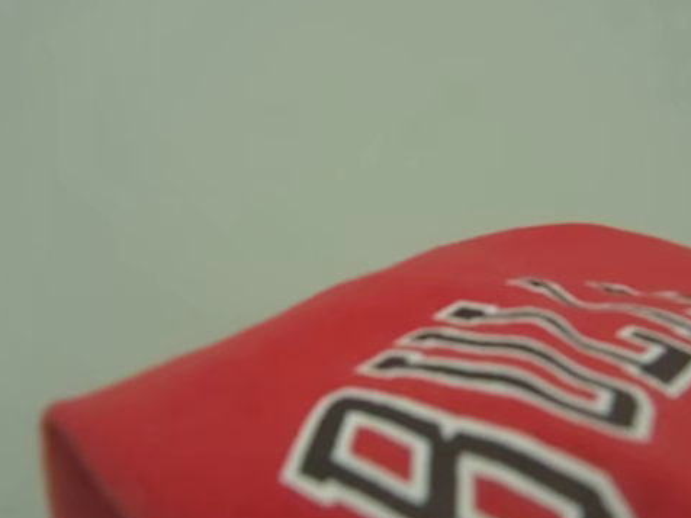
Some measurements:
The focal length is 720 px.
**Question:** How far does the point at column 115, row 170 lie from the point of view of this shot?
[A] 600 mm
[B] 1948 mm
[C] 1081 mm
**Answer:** A

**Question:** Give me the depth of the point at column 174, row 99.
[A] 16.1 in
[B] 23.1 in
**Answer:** B

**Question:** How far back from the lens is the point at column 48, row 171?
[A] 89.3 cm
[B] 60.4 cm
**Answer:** B

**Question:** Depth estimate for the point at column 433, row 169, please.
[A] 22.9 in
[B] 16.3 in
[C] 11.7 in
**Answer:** A

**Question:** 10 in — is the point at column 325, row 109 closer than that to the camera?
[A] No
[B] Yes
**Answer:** A

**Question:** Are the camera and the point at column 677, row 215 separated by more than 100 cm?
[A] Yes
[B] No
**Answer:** B

